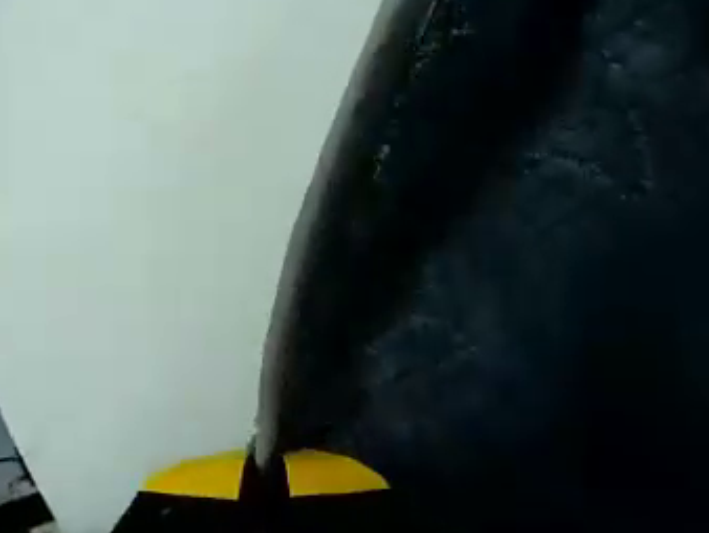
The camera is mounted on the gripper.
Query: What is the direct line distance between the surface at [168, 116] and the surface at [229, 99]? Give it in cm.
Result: 3.3 cm.
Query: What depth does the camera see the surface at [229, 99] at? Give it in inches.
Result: 5.6 in.
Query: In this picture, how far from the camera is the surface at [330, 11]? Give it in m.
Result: 0.120 m.
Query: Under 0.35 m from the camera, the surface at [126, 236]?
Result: Yes.
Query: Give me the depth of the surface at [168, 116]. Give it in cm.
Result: 15.6 cm.
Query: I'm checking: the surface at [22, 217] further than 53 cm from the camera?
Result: No.
